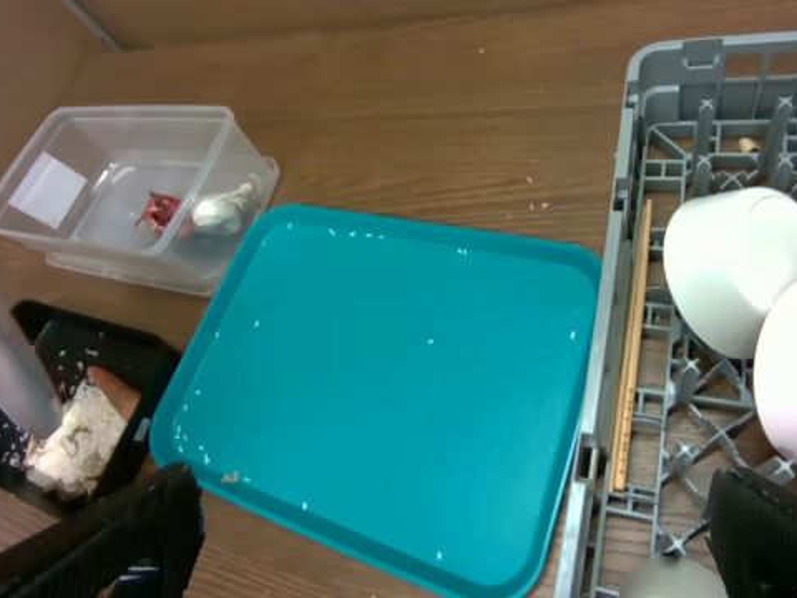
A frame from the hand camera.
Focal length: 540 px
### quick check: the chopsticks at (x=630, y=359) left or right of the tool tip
right

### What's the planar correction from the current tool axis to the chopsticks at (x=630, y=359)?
13 centimetres to the right, then 15 centimetres down

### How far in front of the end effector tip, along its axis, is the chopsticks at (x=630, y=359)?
29 centimetres

